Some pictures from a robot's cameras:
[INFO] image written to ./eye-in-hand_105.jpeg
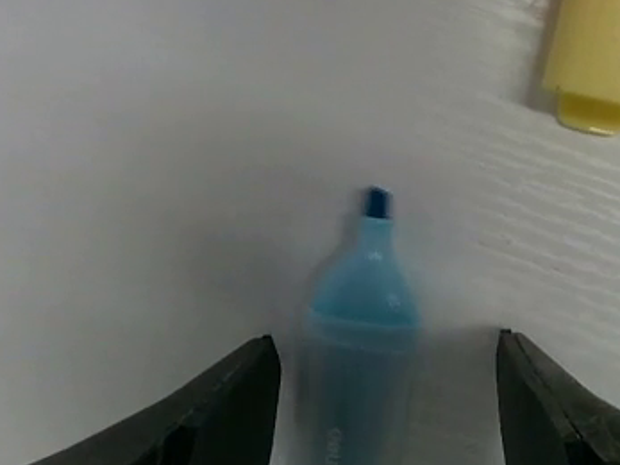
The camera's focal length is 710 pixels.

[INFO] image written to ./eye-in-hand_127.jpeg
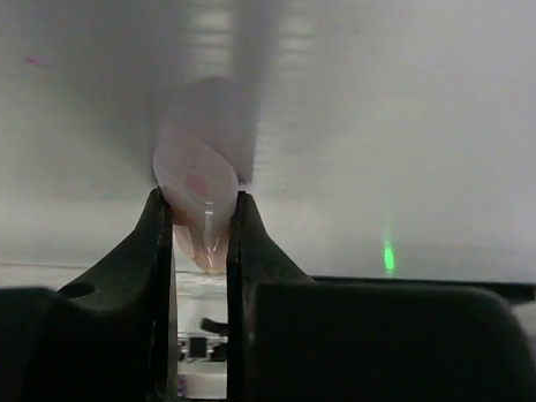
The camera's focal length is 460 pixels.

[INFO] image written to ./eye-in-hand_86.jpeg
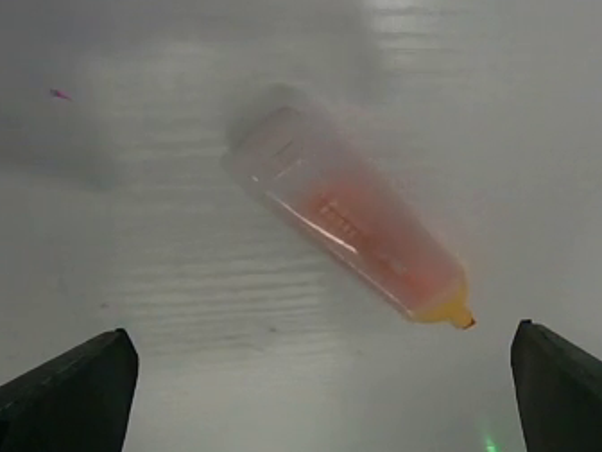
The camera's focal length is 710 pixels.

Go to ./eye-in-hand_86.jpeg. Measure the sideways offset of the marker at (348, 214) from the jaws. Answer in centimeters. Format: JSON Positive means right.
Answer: {"right_cm": 0.6}
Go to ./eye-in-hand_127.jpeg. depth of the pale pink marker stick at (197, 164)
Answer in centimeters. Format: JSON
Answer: {"estimate_cm": 12.1}
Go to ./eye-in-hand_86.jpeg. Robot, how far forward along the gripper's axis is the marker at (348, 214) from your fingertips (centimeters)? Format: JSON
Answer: {"estimate_cm": 5.1}
